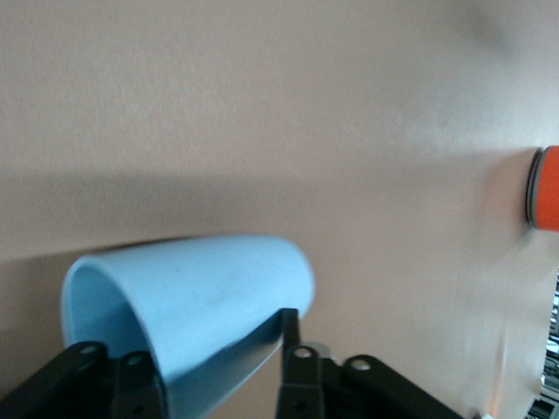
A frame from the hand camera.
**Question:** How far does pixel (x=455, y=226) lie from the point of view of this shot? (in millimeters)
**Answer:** The camera is 451 mm from pixel (x=455, y=226).

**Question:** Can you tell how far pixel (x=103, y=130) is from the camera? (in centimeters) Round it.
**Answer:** Roughly 15 cm.

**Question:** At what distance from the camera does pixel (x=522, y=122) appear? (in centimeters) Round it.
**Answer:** Somewhere near 60 cm.

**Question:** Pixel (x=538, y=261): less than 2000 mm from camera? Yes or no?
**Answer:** yes

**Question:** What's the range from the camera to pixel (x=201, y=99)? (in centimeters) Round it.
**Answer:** Looks like 18 cm.

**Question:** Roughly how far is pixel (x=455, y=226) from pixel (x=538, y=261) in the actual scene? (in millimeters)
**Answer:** About 578 mm apart.

